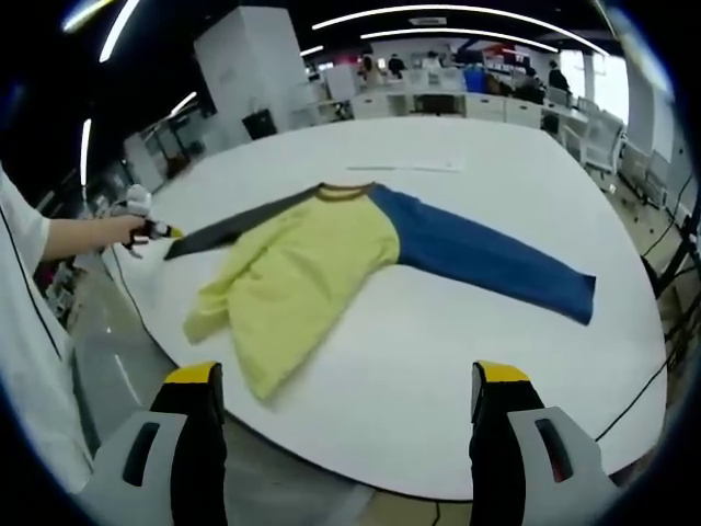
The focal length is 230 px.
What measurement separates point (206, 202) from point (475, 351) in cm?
86.8

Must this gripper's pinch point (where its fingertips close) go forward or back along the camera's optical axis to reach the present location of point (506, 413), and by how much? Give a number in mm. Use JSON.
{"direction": "back", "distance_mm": 73}

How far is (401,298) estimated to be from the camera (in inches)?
10.71

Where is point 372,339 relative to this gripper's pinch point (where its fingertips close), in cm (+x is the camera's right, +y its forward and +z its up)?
(1.7, 11.7, -2.8)

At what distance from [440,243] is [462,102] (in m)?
2.31

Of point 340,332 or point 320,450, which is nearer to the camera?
point 320,450

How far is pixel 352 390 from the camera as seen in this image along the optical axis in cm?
20.8

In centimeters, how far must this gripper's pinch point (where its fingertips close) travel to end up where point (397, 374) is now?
10.7

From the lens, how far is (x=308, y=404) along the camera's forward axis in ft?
0.67

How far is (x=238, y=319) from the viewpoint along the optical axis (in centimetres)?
27.4

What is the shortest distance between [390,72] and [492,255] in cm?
622.3

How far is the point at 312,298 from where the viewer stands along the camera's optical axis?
28.6cm

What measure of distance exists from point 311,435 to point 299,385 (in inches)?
2.32

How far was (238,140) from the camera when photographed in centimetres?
265.1

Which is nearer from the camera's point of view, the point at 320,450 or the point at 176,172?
the point at 320,450

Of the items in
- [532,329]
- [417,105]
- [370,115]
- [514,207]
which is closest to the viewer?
[532,329]

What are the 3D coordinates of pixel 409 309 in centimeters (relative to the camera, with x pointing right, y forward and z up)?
(7.2, 25.9, -5.4)

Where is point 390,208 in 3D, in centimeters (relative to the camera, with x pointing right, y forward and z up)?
(7.7, 39.5, 9.6)

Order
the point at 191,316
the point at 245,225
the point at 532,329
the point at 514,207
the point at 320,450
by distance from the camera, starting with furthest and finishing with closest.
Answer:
the point at 245,225 → the point at 514,207 → the point at 191,316 → the point at 532,329 → the point at 320,450

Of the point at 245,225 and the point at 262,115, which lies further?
the point at 262,115

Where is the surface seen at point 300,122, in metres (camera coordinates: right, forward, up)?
(-0.620, 2.677, 1.903)

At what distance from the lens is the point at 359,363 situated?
22.7cm

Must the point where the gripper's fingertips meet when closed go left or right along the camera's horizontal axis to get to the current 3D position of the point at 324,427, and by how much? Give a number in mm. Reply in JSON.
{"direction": "left", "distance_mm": 33}

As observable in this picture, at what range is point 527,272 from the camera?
9.47 inches

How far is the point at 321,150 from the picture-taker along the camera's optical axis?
74.3cm

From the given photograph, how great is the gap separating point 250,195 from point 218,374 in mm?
617

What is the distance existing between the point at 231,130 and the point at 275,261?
3320mm
